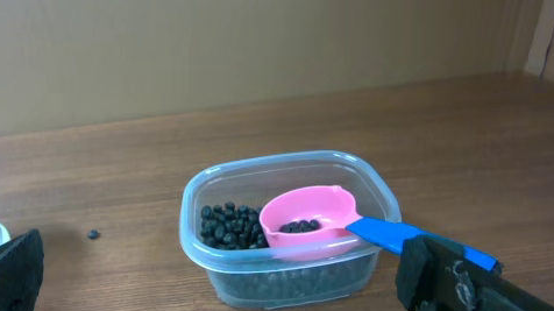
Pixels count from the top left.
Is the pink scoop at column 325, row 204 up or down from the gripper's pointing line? down
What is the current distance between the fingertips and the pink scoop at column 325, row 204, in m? 0.241 m
